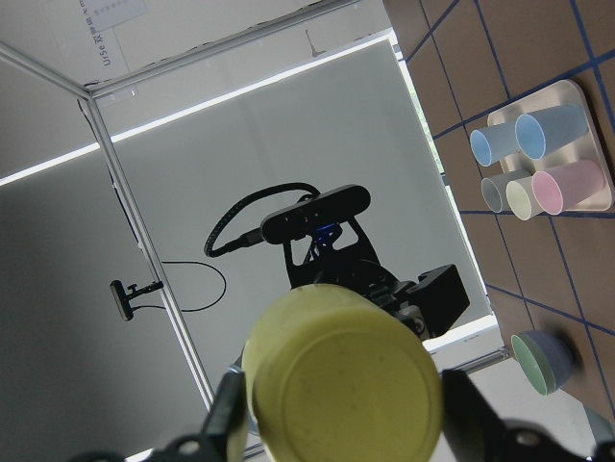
Ranking the spot at <157, 408> and the spot at <594, 259> by distance from the camera, which comes out farther?
A. the spot at <157, 408> B. the spot at <594, 259>
Answer:
A
Ranking the spot at <514, 100> and the spot at <159, 397> by distance from the camera, which comes out farther?
A. the spot at <514, 100> B. the spot at <159, 397>
Answer:
B
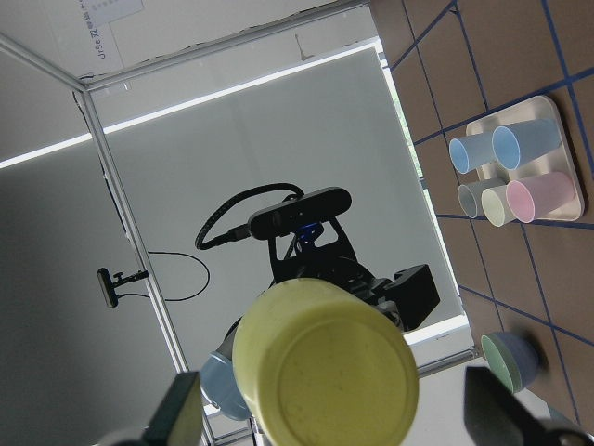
Ranking the spot at <381, 296> and the spot at <23, 353> by distance from the camera, which comes out farther?
A. the spot at <23, 353> B. the spot at <381, 296>
Answer:
A
Ranking the spot at <392, 217> and the spot at <573, 48> by distance from the camera, which comes out farther?
A. the spot at <392, 217> B. the spot at <573, 48>
Answer:
A
